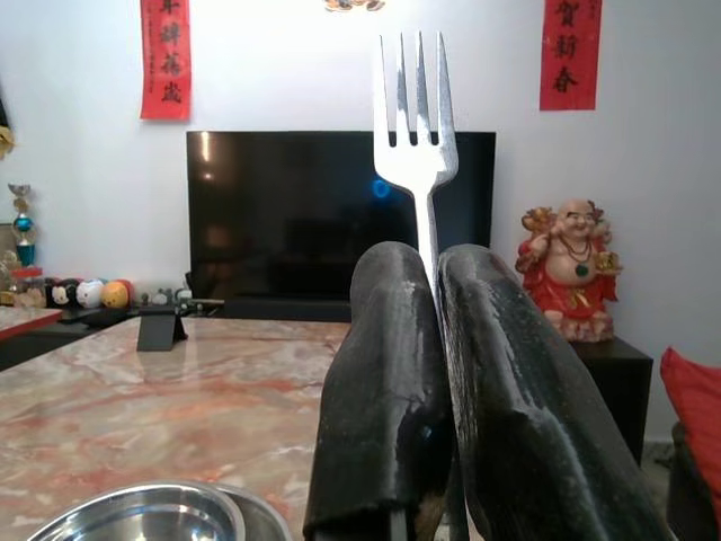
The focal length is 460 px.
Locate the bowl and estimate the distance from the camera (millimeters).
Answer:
(136,516), 316 millimeters

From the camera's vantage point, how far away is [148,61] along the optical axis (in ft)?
5.46

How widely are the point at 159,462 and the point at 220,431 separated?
75 millimetres

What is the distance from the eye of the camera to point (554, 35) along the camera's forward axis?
5.027 feet

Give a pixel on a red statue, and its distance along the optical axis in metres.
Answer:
(571, 268), 1.379 metres

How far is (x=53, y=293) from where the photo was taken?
169.8cm

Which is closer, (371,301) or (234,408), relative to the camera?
(371,301)

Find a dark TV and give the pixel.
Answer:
(283, 214)

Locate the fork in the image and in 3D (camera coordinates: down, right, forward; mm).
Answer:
(416, 165), at (-26, 15, 121)

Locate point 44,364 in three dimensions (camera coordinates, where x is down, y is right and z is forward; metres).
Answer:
(0.164, -0.505, 0.723)

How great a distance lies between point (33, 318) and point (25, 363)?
334mm

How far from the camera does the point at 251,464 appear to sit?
442 mm

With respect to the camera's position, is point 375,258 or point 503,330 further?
point 375,258

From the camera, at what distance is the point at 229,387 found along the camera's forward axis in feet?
2.06

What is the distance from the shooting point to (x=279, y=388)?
0.62m

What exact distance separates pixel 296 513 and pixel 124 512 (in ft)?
0.42

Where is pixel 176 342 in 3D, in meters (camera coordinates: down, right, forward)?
(0.148, -0.341, 0.839)

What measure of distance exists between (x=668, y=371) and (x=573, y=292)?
503mm

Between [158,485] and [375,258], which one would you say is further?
[158,485]

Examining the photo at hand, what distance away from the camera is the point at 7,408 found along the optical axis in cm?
56.6

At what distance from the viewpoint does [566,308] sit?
1391 millimetres
